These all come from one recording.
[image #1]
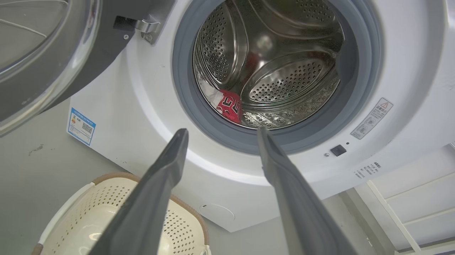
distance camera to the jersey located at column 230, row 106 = 542 mm.
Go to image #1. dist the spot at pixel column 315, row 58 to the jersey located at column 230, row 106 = 385 mm.
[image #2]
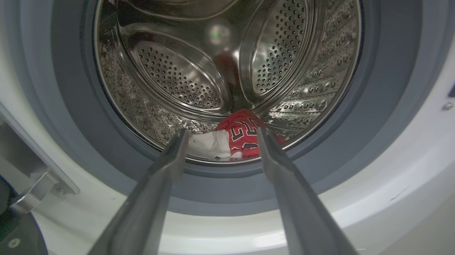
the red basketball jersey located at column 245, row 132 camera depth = 386 mm.
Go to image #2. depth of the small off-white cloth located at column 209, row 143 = 378 mm.
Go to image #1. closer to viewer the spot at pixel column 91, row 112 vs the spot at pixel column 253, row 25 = The spot at pixel column 91, row 112.
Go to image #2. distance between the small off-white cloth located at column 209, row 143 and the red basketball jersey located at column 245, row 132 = 81 mm.
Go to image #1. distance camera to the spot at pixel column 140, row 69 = 341 mm.
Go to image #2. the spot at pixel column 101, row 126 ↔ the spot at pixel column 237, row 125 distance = 269 mm.
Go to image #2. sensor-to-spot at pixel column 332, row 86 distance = 409 mm.
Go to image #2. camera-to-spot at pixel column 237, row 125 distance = 401 mm.
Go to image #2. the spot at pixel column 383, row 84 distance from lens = 168 mm.
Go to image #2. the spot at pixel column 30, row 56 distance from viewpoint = 112 mm.
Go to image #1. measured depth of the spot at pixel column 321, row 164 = 381 mm.
